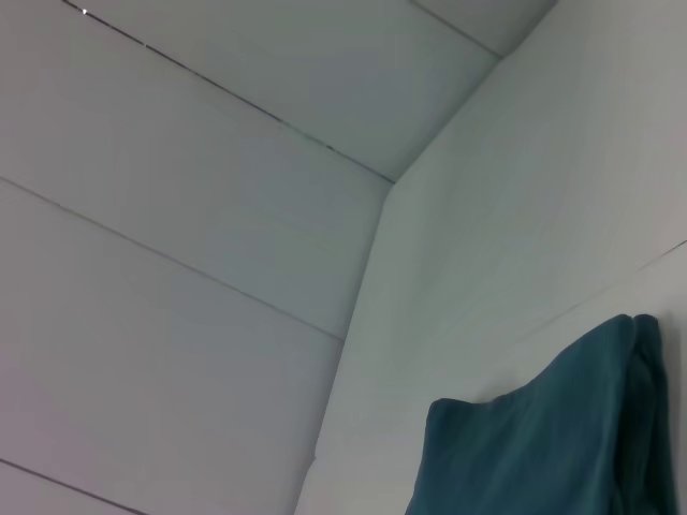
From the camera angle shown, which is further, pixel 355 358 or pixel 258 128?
pixel 258 128

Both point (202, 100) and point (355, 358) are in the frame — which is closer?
point (355, 358)

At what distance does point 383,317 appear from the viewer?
1003 millimetres

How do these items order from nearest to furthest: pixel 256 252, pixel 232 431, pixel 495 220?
pixel 495 220, pixel 232 431, pixel 256 252

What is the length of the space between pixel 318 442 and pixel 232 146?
0.546 meters

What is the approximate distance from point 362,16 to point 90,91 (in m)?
0.471

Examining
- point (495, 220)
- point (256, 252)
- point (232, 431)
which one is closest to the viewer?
point (495, 220)

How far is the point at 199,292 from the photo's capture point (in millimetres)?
1062

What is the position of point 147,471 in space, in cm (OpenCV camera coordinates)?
(-28.5, 29.8, 92.5)

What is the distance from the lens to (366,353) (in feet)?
3.280

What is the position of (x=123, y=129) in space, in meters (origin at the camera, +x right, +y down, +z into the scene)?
(-0.381, -0.222, 1.104)

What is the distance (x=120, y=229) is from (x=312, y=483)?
1.628ft

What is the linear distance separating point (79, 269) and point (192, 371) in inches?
9.01

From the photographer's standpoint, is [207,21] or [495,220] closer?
[495,220]

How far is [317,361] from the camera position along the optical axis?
1.116 meters

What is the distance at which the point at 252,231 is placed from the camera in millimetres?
1150

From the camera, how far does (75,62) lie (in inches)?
43.63

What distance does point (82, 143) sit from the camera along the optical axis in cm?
106.7

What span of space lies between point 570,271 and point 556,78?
337 millimetres

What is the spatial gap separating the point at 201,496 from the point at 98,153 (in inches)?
22.25

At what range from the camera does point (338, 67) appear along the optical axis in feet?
3.674

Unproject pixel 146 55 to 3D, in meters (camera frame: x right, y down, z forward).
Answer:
(-0.359, -0.363, 1.157)

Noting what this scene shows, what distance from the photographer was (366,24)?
3.419ft
